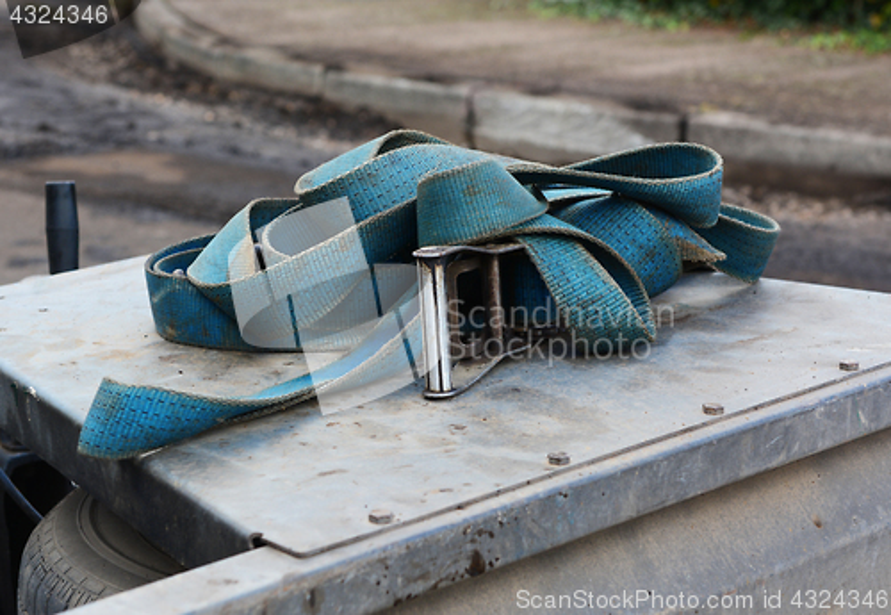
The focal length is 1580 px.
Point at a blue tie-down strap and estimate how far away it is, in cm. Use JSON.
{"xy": [400, 216], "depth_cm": 86.0}
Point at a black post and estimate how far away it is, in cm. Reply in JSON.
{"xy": [61, 227], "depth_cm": 114.2}
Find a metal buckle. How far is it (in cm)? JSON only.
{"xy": [449, 314], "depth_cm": 84.2}
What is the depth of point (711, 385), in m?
0.80
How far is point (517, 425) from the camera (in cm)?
77.0
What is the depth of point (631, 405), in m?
0.78
